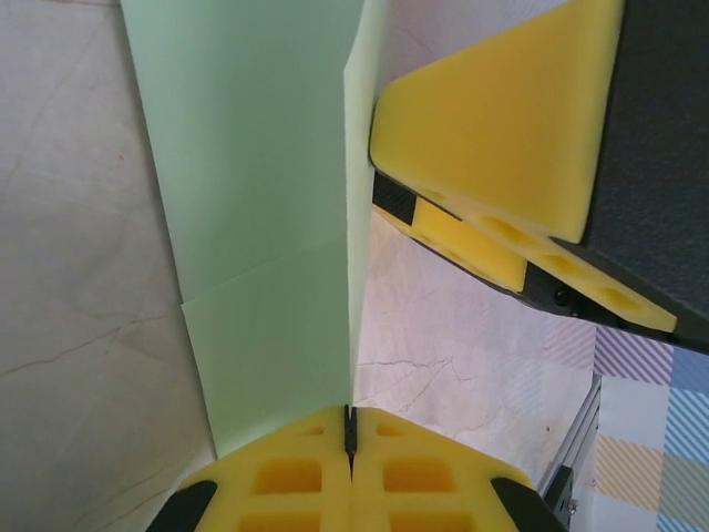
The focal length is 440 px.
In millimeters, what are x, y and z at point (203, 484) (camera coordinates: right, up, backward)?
(-20, -31, -61)

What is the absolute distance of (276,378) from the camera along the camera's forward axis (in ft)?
0.310

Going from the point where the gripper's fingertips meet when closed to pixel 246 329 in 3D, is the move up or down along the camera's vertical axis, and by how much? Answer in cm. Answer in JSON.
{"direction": "up", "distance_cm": 2.2}

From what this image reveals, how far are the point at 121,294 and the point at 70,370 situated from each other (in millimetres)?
14

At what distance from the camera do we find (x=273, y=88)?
0.259 feet

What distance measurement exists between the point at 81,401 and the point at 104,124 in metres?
0.046

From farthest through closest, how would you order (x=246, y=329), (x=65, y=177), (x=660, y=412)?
(x=660, y=412), (x=246, y=329), (x=65, y=177)

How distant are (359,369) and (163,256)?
0.073 metres

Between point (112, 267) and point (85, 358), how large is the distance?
0.61 inches

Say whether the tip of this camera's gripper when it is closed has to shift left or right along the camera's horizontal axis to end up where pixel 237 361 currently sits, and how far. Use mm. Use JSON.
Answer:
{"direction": "left", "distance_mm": 24}

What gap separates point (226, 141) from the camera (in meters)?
0.080

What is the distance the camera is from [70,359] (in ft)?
0.229

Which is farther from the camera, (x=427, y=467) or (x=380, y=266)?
(x=380, y=266)

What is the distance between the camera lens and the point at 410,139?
0.244 feet

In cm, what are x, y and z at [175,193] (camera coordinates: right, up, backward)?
(-3.2, 1.4, -7.9)

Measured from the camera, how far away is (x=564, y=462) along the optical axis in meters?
0.418

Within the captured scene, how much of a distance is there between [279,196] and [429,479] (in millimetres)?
57

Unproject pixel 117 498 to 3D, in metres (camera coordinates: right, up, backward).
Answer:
(-0.042, -0.042, -0.078)

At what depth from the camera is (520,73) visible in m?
0.062

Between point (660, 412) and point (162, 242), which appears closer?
point (162, 242)

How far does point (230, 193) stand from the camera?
0.082 m

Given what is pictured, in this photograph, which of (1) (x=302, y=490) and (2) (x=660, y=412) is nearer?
(1) (x=302, y=490)

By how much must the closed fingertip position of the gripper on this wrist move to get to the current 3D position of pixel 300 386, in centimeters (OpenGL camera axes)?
(-1.1, 0.9, -0.4)

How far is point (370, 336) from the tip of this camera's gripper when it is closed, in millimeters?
47

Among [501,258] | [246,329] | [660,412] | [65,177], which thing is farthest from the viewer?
[660,412]

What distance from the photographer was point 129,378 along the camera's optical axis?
7.8 centimetres
